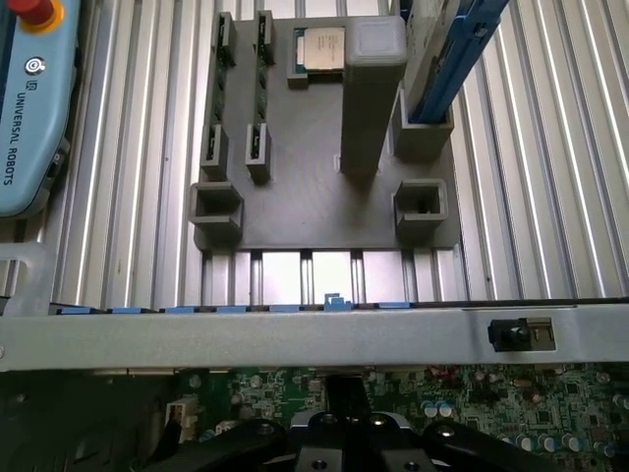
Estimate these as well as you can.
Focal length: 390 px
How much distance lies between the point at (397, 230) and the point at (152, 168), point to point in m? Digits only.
0.214
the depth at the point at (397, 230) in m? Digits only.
0.295
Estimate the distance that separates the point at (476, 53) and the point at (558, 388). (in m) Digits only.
0.217
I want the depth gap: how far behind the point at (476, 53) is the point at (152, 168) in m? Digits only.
0.119
